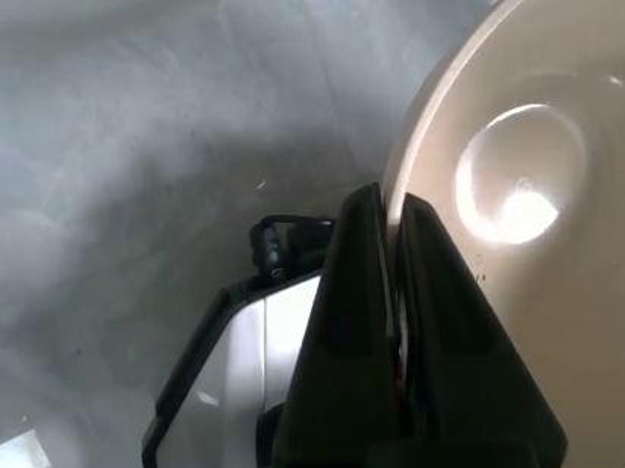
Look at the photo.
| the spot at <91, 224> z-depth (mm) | 597 |
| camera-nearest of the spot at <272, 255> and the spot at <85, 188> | spot at <272, 255> |
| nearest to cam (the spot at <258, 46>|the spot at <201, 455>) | spot at <201, 455> |
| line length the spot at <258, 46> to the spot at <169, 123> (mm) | 142 |
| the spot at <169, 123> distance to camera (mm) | 597 |
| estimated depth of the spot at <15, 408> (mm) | 610 |
